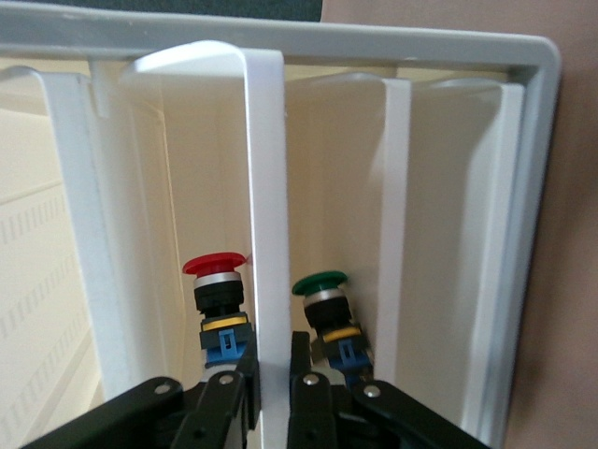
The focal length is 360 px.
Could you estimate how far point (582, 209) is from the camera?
0.18 meters

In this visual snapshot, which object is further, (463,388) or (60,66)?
(463,388)

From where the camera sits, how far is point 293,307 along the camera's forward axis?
25.1 centimetres

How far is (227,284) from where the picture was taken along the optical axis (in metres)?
0.21

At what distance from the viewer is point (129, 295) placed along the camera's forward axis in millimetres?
158

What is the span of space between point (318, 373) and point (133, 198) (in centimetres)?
12.6

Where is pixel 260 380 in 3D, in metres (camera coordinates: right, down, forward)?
(-0.016, 0.057, 0.135)

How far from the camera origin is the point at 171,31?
0.416 feet

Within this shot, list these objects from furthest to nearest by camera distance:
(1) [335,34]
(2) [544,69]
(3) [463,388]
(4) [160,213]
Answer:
1. (4) [160,213]
2. (3) [463,388]
3. (2) [544,69]
4. (1) [335,34]

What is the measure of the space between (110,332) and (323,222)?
163 millimetres

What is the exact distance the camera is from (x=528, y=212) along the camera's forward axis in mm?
193

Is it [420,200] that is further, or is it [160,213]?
[160,213]

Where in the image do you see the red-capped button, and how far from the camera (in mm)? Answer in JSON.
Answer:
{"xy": [216, 281], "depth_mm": 206}

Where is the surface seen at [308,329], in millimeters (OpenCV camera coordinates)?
(5, 71, 255)

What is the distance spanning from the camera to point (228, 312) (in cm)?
20.4

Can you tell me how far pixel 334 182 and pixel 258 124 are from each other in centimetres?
13.0

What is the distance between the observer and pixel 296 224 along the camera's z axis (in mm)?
330

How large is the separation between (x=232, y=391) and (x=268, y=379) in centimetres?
2.6

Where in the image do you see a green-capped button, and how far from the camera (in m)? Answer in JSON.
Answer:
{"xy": [322, 285], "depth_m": 0.233}
